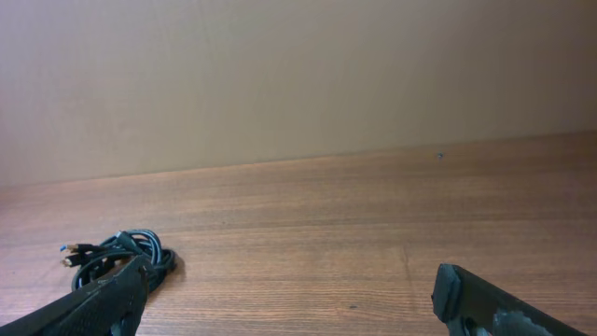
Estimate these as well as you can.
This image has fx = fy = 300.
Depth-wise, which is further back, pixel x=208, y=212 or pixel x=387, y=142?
pixel x=387, y=142
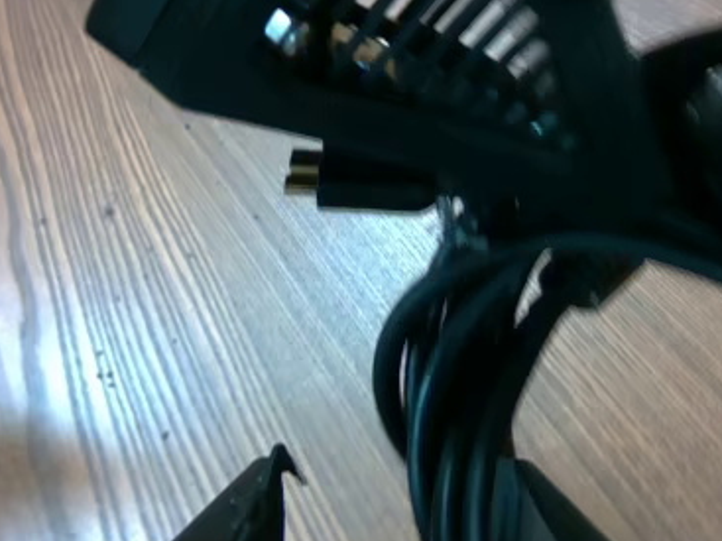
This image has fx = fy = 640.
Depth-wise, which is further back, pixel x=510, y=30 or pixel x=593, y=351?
pixel x=593, y=351
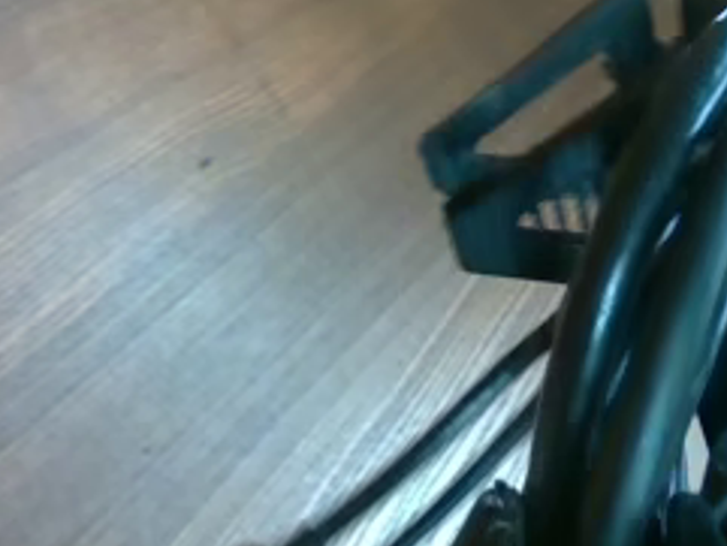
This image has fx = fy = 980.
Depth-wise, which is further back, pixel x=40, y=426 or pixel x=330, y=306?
pixel x=330, y=306
